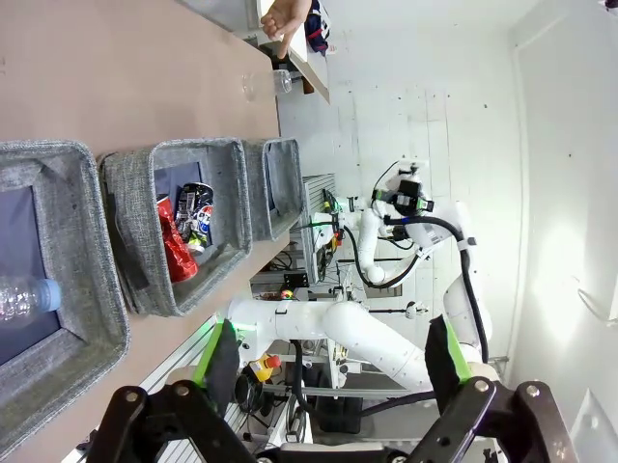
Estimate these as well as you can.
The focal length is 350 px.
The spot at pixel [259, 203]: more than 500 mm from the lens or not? yes
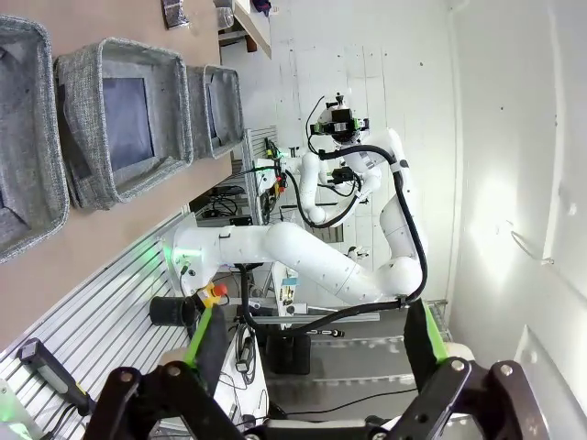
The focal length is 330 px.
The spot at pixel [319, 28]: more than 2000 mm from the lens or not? yes
